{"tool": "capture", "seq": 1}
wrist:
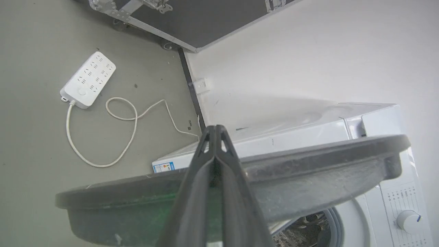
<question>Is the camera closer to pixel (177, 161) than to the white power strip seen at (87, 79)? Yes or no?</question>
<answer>No.</answer>
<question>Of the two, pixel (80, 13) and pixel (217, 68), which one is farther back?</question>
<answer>Pixel (217, 68).</answer>
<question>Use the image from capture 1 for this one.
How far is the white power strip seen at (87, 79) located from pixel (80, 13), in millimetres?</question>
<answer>310 millimeters.</answer>
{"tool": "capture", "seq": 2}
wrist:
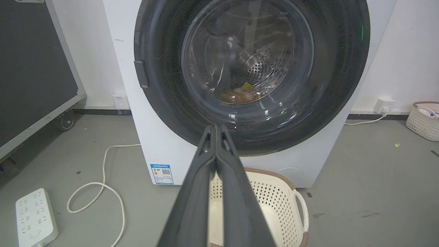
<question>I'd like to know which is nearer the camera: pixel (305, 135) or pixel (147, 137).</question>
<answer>Pixel (305, 135).</answer>
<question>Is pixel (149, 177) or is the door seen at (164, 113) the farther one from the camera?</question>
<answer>Pixel (149, 177).</answer>
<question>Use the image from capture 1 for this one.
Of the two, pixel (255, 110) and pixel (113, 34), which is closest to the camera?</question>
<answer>Pixel (113, 34).</answer>
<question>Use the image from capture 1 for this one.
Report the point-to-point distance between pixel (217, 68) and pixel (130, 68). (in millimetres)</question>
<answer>593 millimeters.</answer>
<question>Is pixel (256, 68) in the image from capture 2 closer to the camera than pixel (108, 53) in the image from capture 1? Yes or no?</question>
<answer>Yes.</answer>
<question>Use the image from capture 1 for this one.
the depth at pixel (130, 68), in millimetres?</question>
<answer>797 millimeters.</answer>
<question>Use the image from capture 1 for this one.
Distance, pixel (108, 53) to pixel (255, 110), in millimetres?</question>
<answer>852 millimeters.</answer>
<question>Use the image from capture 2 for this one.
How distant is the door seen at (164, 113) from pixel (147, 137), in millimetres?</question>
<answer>139 millimeters.</answer>
